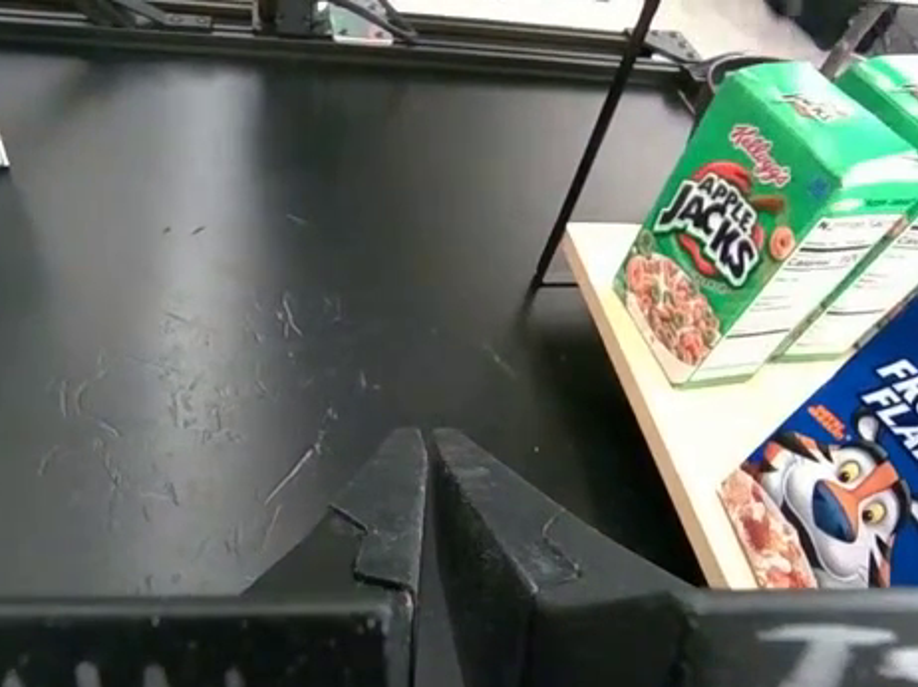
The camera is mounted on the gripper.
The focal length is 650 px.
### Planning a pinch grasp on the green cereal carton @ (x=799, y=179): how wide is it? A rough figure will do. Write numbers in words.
eight centimetres

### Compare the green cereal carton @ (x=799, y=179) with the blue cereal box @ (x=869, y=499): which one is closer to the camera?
the blue cereal box

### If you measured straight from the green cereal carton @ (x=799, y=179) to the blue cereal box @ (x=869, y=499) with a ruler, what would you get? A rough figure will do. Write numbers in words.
twelve centimetres

